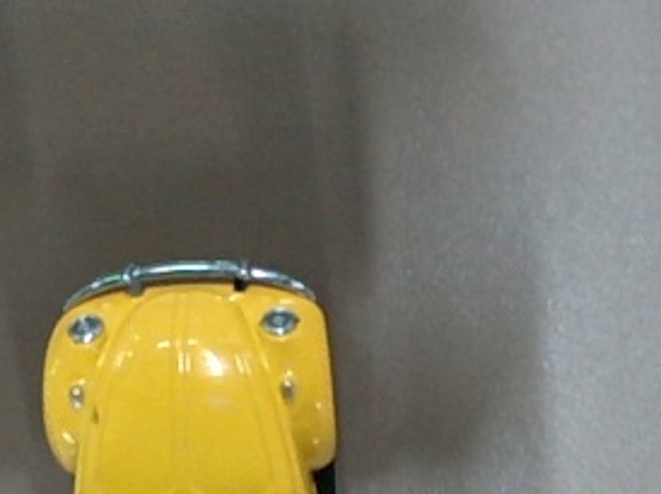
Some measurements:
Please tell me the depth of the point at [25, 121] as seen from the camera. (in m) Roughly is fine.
Roughly 0.16m from the viewpoint.

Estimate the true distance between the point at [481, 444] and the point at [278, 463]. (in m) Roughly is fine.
That's roughly 0.05m.

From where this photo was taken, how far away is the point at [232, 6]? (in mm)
Roughly 153mm from the viewpoint.

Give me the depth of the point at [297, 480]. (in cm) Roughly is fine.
Its depth is about 14cm.

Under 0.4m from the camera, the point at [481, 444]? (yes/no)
Yes

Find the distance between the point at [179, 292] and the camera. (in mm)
It's 141mm away.

